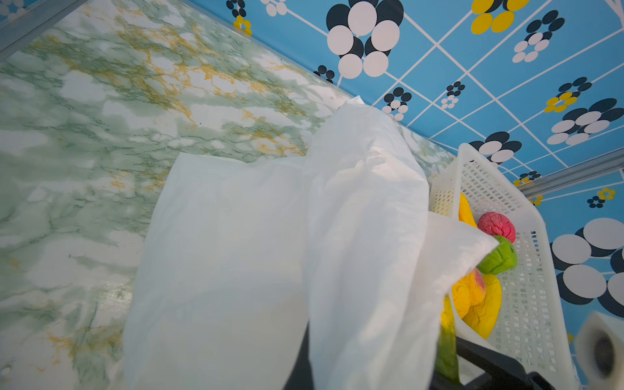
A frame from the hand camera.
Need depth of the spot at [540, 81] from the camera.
approximately 46.8 centimetres
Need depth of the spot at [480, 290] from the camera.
approximately 35.6 centimetres
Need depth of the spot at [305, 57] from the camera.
approximately 49.0 centimetres
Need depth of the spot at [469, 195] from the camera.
approximately 51.5 centimetres
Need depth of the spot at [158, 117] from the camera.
approximately 29.8 centimetres
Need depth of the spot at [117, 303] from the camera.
approximately 21.5 centimetres
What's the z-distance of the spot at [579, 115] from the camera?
approximately 51.5 centimetres
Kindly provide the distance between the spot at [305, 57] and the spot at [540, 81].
approximately 51.3 centimetres
